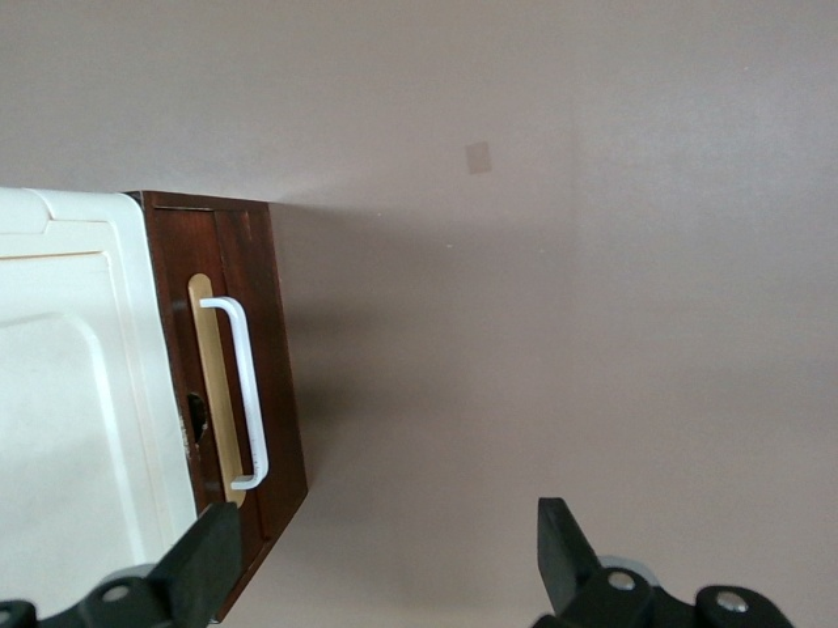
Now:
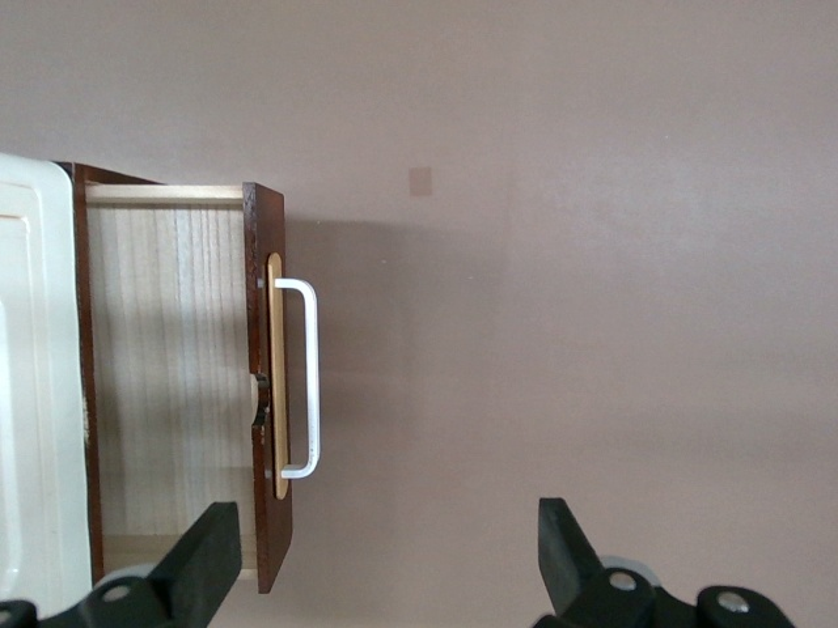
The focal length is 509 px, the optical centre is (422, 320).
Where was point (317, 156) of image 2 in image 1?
[369, 147]
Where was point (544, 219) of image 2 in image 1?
[613, 179]
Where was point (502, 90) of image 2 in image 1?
[554, 47]
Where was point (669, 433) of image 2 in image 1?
[778, 394]
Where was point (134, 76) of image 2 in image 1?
[185, 95]
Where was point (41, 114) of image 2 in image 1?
[108, 147]
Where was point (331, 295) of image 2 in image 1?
[398, 286]
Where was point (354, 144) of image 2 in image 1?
[404, 129]
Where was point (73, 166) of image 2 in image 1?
[141, 194]
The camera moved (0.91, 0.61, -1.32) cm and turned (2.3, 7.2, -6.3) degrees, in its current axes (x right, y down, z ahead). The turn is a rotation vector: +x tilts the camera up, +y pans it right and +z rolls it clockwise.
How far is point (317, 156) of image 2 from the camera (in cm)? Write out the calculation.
Match in image 1: (369, 147)
Lens distortion: small
With the camera's turn undone = (369, 147) rotated by (-2.3, -7.2, 6.3) degrees = (323, 158)
Shift in x = 323 - 317 = 6 px, too small to triangulate
Depth by eye ≈ 53.1 cm
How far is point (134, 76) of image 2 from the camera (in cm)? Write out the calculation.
Match in image 1: (185, 95)
Lens distortion: small
With the camera's turn undone = (185, 95) rotated by (-2.3, -7.2, 6.3) degrees = (135, 76)
Shift in x = 135 - 134 = 1 px, too small to triangulate
Depth by eye ≈ 52.5 cm
